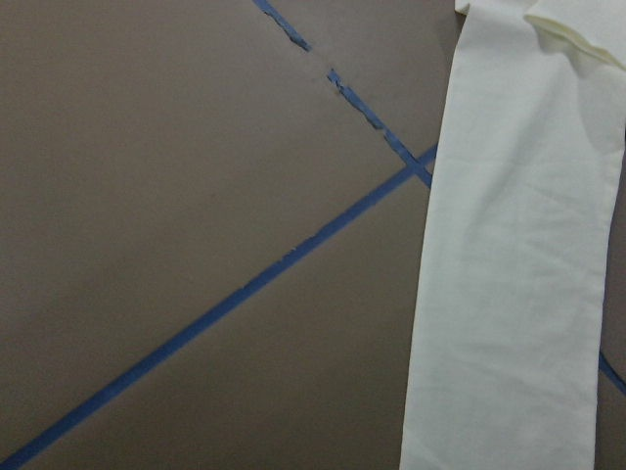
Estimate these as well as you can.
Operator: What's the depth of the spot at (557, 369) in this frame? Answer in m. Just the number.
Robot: 0.316
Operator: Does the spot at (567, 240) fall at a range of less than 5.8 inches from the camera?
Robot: No.
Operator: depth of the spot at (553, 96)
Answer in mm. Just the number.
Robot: 376
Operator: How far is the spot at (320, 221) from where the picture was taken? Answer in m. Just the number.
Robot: 0.346
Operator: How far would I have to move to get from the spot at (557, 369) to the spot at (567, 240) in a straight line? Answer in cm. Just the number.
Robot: 9.6
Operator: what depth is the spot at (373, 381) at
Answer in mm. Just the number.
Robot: 313
